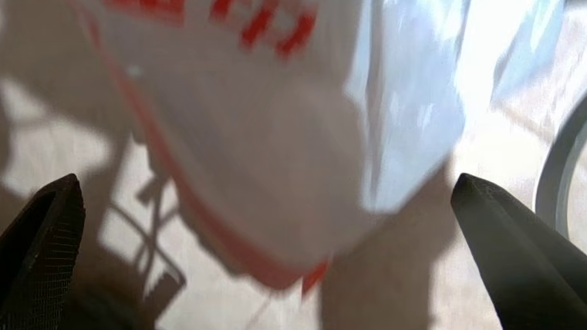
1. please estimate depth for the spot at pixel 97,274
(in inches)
16.3 in
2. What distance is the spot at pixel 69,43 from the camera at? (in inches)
14.4 in
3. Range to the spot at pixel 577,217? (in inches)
16.3 in
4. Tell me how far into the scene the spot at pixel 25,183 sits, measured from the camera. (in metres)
0.393 m
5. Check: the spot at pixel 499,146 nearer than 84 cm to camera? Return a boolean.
true
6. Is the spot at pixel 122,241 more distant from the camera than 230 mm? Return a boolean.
true
